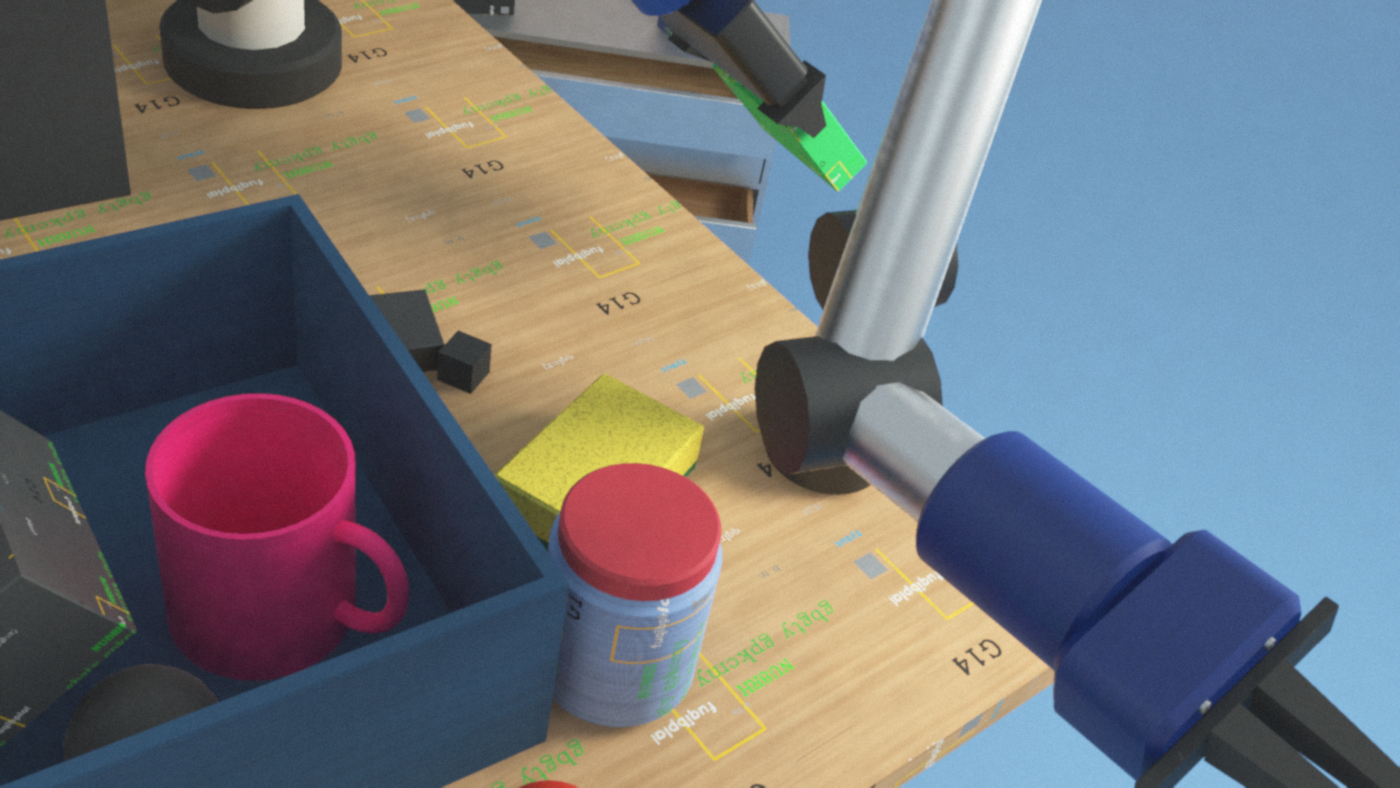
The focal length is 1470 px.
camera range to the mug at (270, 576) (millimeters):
658
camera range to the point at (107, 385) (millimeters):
800
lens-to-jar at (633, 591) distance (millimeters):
651
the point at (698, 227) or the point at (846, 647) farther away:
point at (698, 227)
